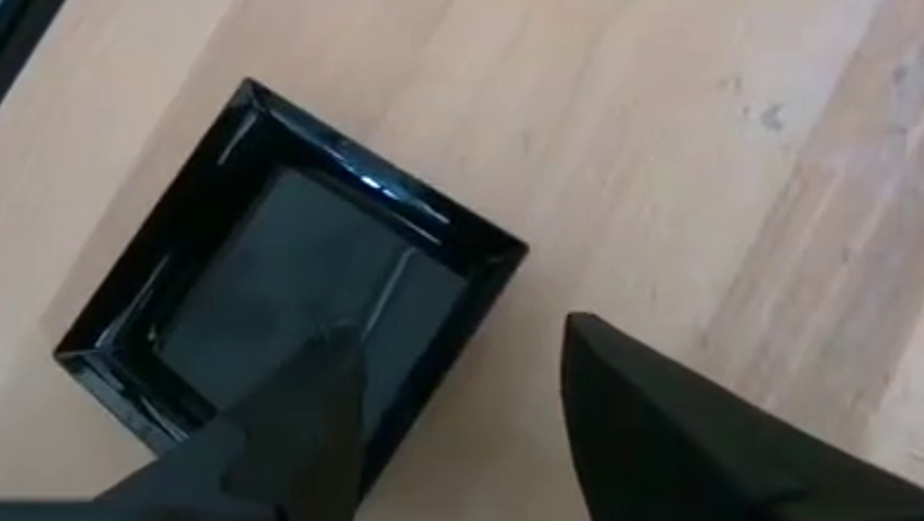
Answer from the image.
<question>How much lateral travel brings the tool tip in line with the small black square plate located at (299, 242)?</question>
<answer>left: 1.0 inches</answer>
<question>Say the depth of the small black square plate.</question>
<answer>5.6 inches</answer>
